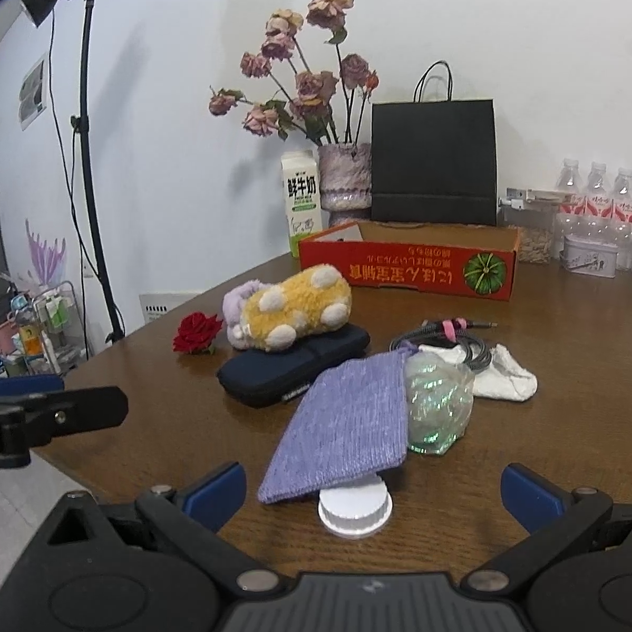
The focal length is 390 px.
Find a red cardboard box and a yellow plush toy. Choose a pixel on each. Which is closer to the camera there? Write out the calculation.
Red cardboard box: at (433, 258), depth ≈ 51.4 cm
Yellow plush toy: at (310, 303), depth ≈ 32.2 cm
Comparison: 32.2 < 51.4
Closer: yellow plush toy
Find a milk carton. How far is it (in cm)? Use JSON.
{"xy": [301, 189], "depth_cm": 74.0}
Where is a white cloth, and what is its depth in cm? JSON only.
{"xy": [504, 379], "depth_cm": 31.0}
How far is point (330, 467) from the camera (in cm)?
20.6
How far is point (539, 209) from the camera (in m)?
0.643
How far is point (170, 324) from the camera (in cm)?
49.8
